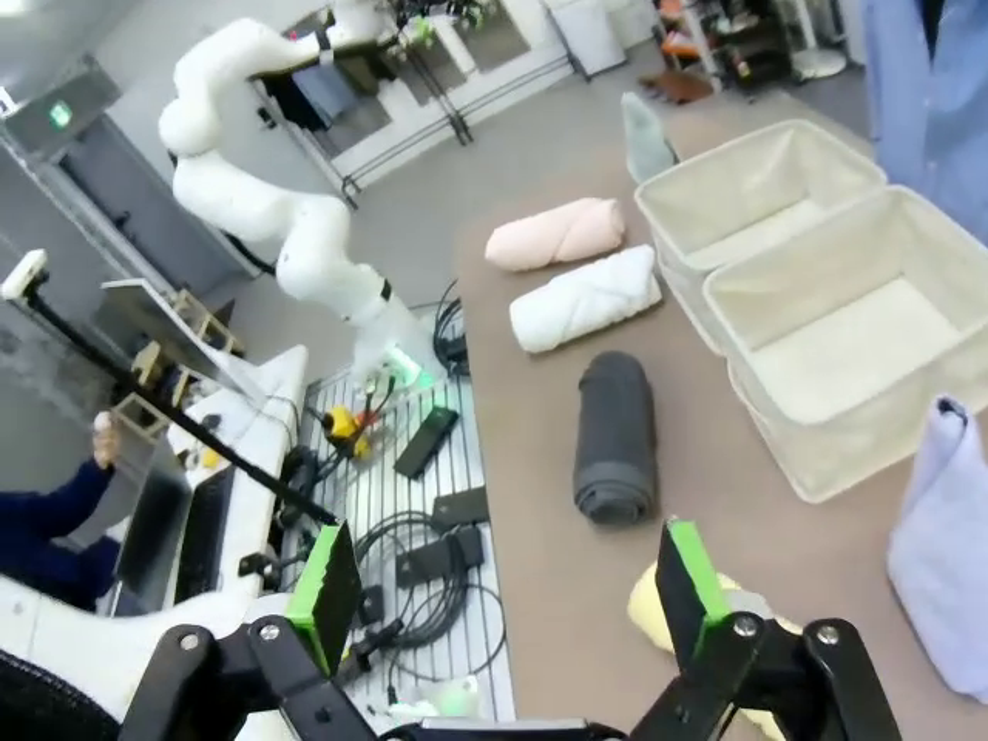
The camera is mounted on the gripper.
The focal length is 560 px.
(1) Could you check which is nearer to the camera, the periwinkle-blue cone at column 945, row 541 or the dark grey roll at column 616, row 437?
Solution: the periwinkle-blue cone
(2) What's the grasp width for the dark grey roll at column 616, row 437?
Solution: approx. 86 mm
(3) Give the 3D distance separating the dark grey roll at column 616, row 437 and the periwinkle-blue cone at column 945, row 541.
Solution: approx. 336 mm
